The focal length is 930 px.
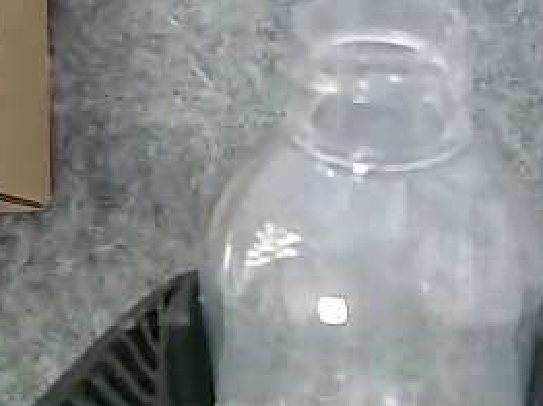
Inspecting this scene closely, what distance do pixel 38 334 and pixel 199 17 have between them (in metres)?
0.100

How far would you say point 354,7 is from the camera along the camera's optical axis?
26.8 cm

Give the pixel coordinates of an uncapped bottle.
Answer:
(370, 203)

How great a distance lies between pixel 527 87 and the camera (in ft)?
0.853

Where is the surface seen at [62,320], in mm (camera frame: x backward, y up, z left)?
(-266, -32, 56)

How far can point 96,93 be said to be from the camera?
276 millimetres

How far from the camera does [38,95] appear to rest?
0.265 meters

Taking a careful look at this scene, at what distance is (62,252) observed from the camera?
0.883 feet

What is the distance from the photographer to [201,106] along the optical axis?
0.271 meters

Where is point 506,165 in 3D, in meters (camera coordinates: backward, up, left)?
(-0.257, 0.010, -0.066)

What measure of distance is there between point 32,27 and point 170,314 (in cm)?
15.2

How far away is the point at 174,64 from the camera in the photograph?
0.274 metres

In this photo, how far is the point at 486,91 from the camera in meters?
0.262
